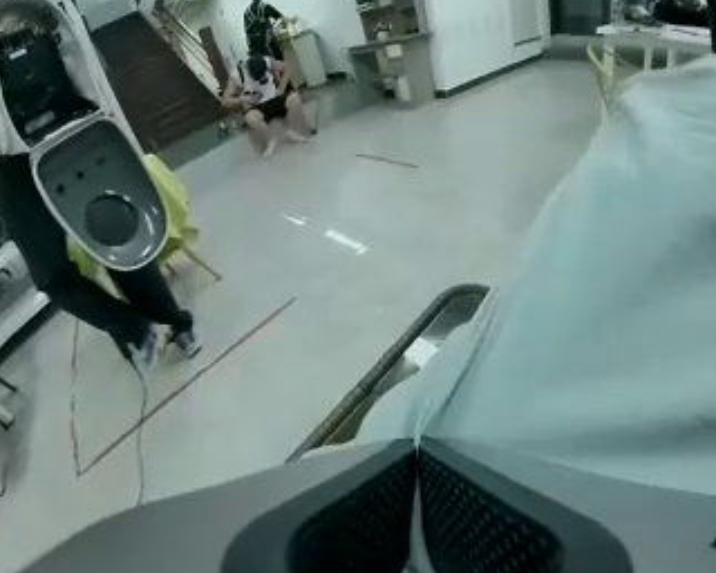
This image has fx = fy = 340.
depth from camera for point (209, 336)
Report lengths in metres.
1.534 m.
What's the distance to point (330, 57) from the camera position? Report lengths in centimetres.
402.8 cm.
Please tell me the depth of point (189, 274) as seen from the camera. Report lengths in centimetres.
201.6 cm.
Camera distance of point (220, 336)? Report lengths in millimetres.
1512 mm.
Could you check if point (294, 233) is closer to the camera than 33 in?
No.
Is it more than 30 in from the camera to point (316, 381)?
Yes.
